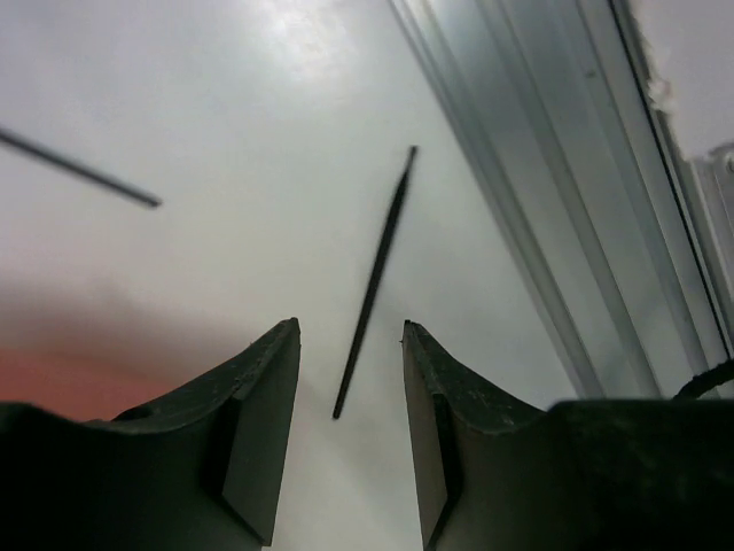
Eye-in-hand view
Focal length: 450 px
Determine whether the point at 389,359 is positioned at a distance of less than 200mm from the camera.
No.
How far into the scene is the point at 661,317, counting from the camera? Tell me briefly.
From the viewpoint of this photo, the point at 661,317 is 234mm away.
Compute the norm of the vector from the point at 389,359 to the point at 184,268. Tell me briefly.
As the crow flies, the point at 389,359 to the point at 184,268 is 122mm.
